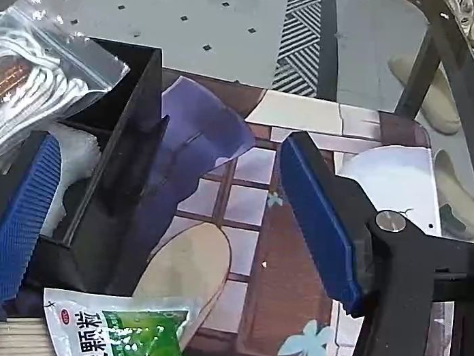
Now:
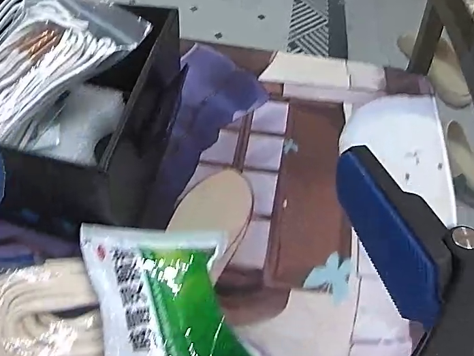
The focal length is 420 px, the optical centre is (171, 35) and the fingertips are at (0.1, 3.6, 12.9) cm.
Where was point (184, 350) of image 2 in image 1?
out of view
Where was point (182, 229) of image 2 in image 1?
[151, 294]
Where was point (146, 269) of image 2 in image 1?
[112, 337]
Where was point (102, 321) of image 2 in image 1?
out of view
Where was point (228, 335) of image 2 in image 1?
out of view
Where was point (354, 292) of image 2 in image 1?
out of view
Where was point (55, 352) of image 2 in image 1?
out of view
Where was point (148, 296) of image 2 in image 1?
out of view
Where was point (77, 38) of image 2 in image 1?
[46, 77]
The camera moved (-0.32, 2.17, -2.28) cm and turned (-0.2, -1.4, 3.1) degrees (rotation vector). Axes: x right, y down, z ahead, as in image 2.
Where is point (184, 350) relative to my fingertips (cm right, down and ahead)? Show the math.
In image 1: out of view, so can't triangulate
Depth ≈ 12.7 cm
Right of the camera ≈ 0.5 cm
Down from the camera ≈ 12.1 cm
Offset = (right, down, depth) - fingertips = (0.5, 12.1, 12.7) - (0.1, 3.6, 12.9) = (0.4, 8.5, -0.2) cm
Would the fingertips close on that exact spot? no
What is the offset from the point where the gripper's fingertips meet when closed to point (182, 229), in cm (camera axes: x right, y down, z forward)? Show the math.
In image 1: (151, 294)
Lens distortion: too large to triangulate
Depth ≈ 20.3 cm
Right of the camera ≈ 0.6 cm
Down from the camera ≈ 10.2 cm
Offset = (right, down, depth) - fingertips = (0.6, 10.2, 20.3) - (0.1, 3.6, 12.9) = (0.5, 6.6, 7.4) cm
Would the fingertips close on that exact spot? no
